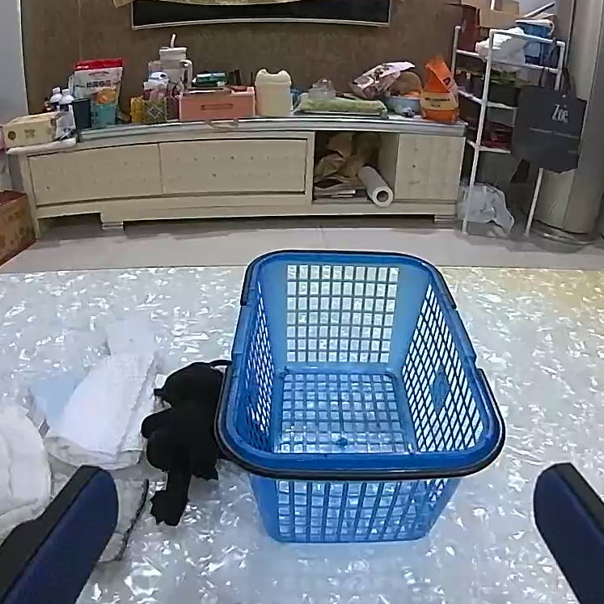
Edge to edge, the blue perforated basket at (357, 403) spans 0.185 m.
